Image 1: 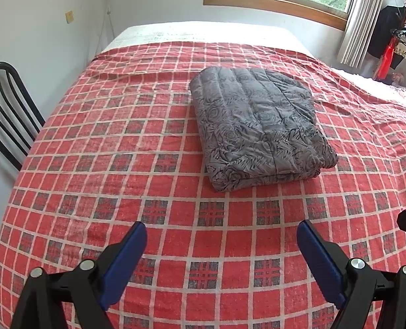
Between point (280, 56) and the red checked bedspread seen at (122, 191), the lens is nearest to the red checked bedspread seen at (122, 191).
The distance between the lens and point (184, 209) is 0.331 meters.
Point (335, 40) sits 1.478 meters from the camera.
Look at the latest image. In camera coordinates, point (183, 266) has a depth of 0.275 meters.
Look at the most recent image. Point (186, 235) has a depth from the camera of 0.305 meters.
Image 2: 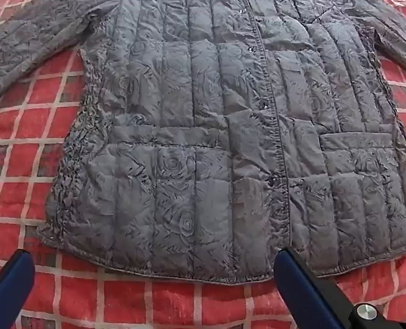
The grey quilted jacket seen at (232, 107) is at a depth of 0.325 meters.
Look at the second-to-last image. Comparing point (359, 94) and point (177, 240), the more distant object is point (359, 94).
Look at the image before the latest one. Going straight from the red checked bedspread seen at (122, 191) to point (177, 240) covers 0.138 meters.
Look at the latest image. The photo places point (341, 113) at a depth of 0.339 meters.
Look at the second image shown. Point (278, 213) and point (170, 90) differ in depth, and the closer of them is point (278, 213).
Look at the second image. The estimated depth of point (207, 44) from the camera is 0.365 meters.
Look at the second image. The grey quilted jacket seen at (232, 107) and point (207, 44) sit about 0.103 meters from each other.
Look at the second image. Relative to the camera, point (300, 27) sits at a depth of 0.394 meters.
